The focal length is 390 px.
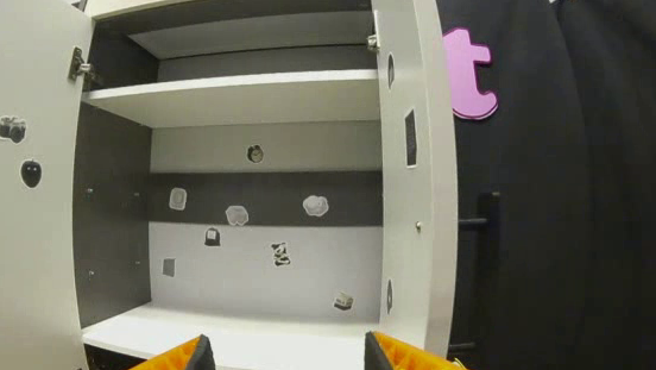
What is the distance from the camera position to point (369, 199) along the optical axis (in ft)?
2.637

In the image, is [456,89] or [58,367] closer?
[58,367]

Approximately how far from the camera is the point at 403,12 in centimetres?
25.7

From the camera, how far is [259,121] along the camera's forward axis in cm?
78.6

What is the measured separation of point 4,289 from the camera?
1.049 feet

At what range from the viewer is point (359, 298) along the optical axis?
0.780 metres

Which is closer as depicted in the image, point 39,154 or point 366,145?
point 39,154

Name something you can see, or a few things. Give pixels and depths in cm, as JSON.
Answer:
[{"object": "back panel", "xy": [264, 199], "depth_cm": 80.5}]

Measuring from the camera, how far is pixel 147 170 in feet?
2.588

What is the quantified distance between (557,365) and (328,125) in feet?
3.184

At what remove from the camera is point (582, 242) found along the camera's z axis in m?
0.862

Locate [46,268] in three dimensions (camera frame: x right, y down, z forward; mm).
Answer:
(-382, 139, 411)

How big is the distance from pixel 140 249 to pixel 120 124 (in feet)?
1.018

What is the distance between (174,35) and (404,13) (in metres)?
0.571

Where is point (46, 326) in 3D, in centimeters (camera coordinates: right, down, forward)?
(-37.7, 23.2, 38.6)

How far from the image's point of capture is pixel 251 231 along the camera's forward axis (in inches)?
31.48

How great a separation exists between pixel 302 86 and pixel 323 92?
4.5 cm
